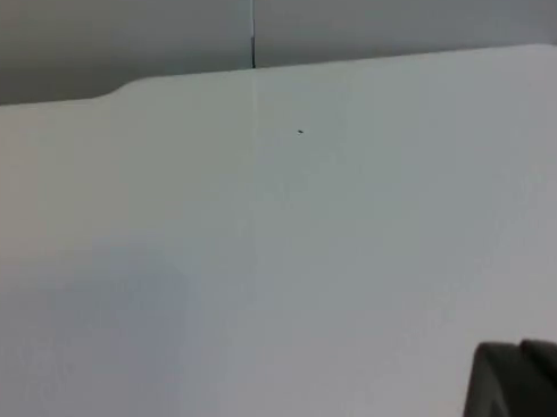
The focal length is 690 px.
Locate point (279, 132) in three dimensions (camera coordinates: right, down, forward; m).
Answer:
(0.001, -0.073, 0.665)

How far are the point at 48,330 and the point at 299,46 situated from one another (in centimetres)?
42.8

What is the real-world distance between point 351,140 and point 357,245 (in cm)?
13.2

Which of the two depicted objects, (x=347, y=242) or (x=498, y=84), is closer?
(x=347, y=242)

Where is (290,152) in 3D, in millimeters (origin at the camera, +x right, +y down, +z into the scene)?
(11, -52, 644)

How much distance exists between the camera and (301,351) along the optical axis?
496mm

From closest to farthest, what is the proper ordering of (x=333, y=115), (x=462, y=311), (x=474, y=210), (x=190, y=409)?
(x=190, y=409), (x=462, y=311), (x=474, y=210), (x=333, y=115)

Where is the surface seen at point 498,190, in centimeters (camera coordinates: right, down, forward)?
(19.0, -1.6, 60.9)

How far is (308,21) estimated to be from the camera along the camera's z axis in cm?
75.5

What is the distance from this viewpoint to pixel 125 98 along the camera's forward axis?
0.706 metres

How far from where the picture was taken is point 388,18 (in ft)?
2.513

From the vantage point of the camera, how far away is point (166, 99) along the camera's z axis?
2.309 ft

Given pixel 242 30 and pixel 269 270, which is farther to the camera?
pixel 242 30

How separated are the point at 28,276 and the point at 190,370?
0.159 m

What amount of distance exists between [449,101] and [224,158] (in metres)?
0.235

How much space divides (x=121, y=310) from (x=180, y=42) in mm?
349

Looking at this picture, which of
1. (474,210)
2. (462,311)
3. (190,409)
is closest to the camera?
(190,409)

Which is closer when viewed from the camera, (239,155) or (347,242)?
(347,242)

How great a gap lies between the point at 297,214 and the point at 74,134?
9.41 inches

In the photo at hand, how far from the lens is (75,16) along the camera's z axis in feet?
2.351

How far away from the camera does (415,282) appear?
539 millimetres

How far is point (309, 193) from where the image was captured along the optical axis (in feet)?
1.992

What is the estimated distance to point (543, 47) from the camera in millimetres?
764
